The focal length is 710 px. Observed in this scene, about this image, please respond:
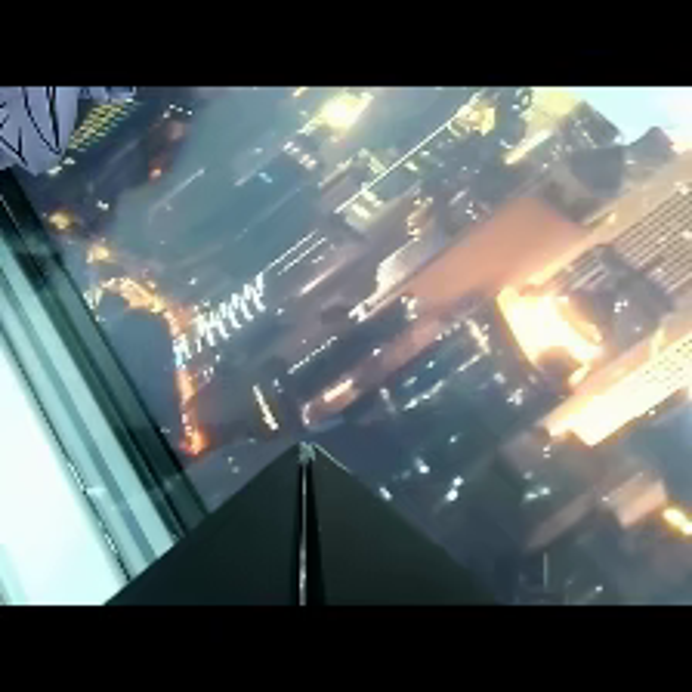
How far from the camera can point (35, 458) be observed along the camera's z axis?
505 millimetres

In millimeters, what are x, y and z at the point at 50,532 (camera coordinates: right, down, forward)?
(-170, 101, 484)

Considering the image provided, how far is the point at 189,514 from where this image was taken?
0.479 meters

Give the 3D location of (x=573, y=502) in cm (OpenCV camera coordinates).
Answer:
(16.0, 6.9, 41.4)

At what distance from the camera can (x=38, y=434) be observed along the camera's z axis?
51.4 cm

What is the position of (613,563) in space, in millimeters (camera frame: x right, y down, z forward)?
(176, 101, 400)

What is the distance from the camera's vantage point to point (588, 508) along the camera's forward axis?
0.411 meters

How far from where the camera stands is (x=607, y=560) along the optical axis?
40.1cm

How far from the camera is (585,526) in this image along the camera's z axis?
0.409m

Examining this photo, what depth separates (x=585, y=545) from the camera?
407 millimetres

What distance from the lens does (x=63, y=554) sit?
0.478 meters

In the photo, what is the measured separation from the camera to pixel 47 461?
19.86 inches
